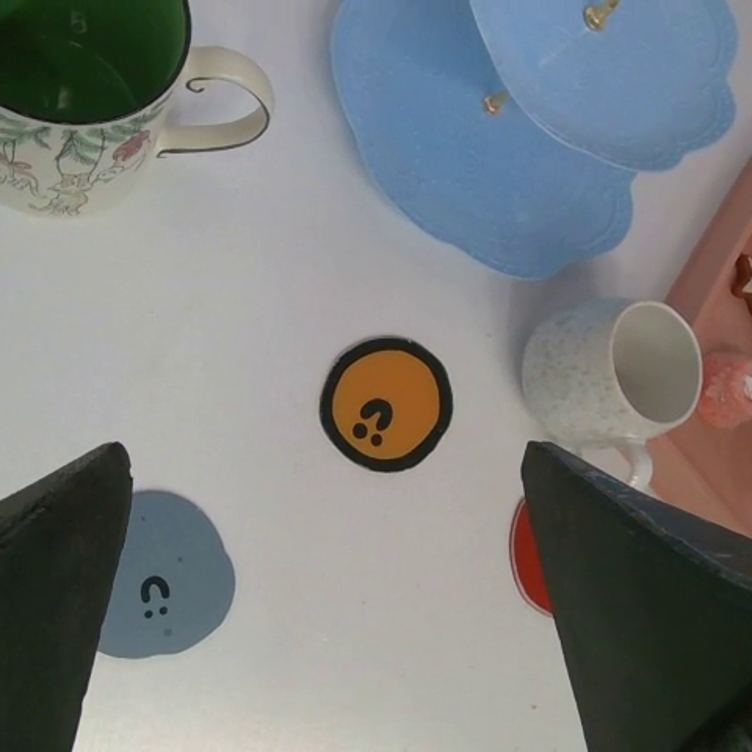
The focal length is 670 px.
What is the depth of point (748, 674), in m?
0.069
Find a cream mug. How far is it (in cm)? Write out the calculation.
Position in the image: (622, 340)
Opposite edges: (536, 331), (687, 417)
Apparent span = sqrt((687 - 536)^2 + (417 - 331)^2) = 174 px
Real span: about 10.3 cm
Depth = focal length * real span / apparent span = 670 * 10.3 / 174 = 39.7 cm
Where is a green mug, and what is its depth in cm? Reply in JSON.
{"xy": [60, 71], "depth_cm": 35.1}
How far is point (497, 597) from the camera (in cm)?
43.0
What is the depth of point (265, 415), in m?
0.384
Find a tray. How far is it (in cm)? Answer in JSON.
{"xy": [705, 458], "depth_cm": 50.3}
